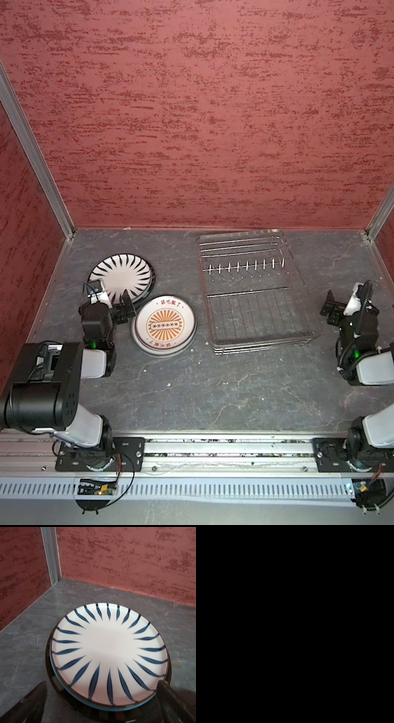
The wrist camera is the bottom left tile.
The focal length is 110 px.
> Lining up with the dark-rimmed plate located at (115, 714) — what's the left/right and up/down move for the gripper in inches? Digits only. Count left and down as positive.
-0.7, +2.6
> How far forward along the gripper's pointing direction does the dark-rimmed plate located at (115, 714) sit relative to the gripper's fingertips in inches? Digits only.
0.5
